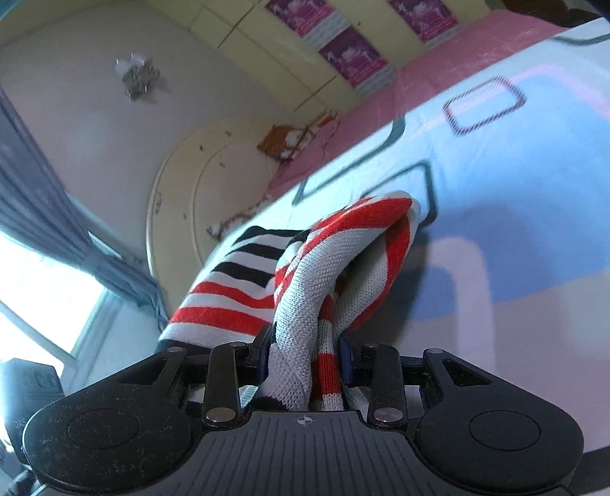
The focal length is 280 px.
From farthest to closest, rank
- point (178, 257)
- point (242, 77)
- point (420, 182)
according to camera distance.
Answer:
point (242, 77)
point (178, 257)
point (420, 182)

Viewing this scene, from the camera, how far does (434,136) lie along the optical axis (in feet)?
1.017

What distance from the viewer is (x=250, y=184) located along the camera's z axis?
5.292ft

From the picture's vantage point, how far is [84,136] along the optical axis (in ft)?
3.285

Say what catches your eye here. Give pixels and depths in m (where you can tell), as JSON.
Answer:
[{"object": "curtained window", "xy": [38, 237]}, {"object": "cream headboard", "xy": [191, 198], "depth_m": 1.306}]

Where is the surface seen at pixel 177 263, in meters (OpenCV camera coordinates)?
(-0.558, -0.008, 1.163)

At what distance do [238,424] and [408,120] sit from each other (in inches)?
18.11

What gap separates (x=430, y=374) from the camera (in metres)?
0.076

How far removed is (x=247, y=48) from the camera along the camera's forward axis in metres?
1.887

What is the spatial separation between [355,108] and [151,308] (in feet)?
5.466

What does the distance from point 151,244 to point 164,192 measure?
0.281m

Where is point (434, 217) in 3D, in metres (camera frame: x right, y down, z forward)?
(0.116, -0.043, 0.234)

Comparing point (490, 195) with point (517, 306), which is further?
point (490, 195)

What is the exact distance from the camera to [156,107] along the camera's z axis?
1.364 meters

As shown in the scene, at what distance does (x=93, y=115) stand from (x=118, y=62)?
35.6 centimetres

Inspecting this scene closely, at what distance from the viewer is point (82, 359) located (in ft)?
2.670

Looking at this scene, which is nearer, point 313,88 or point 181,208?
point 181,208

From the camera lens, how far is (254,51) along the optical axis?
190.5 centimetres
